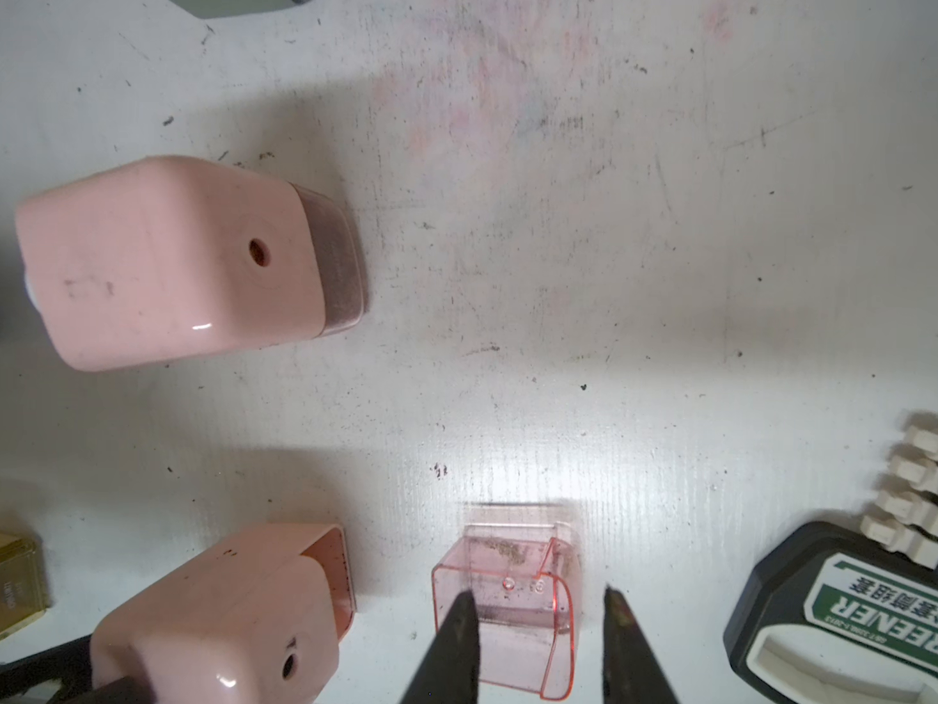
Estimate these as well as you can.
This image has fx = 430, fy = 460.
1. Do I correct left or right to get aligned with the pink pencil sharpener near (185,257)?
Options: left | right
left
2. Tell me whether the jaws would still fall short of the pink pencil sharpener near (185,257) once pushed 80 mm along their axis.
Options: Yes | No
No
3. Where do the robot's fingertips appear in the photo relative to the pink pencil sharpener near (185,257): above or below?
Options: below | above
below
